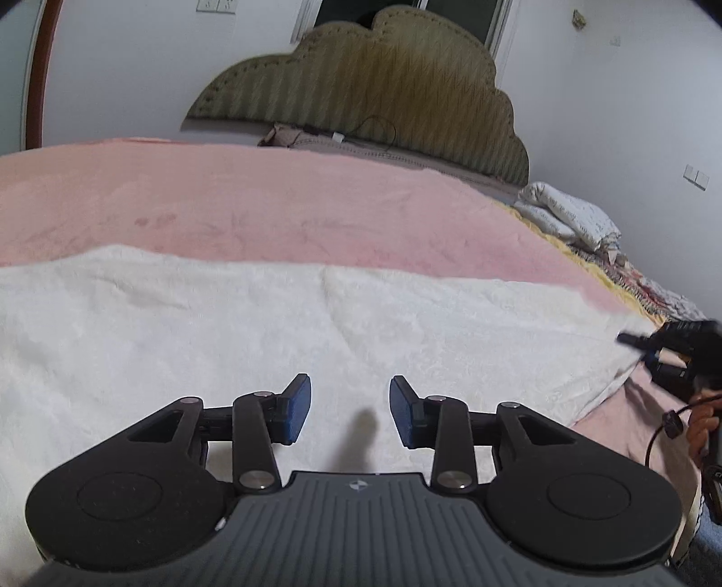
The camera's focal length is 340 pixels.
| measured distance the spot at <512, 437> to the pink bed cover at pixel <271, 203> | 38.8 cm |
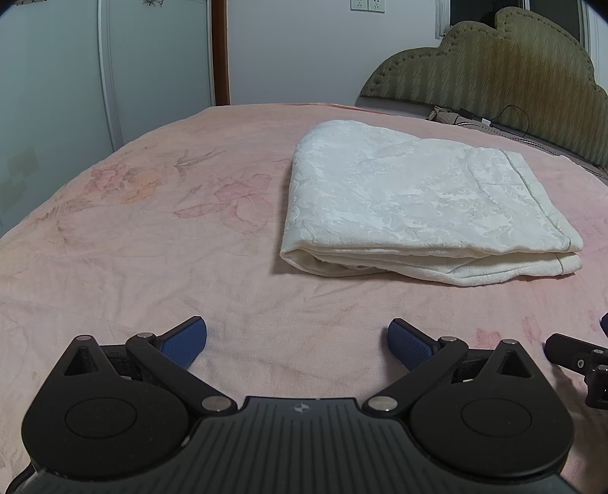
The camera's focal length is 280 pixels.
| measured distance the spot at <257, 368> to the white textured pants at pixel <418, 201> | 17.1 cm |
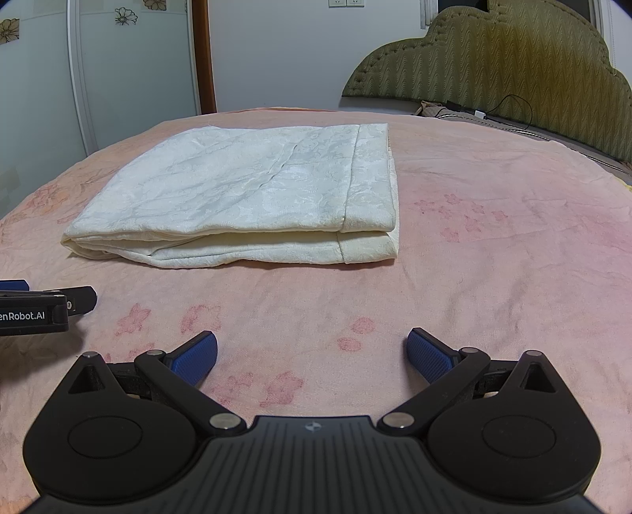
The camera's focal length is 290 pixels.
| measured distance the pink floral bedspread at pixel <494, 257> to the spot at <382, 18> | 139.7 cm |
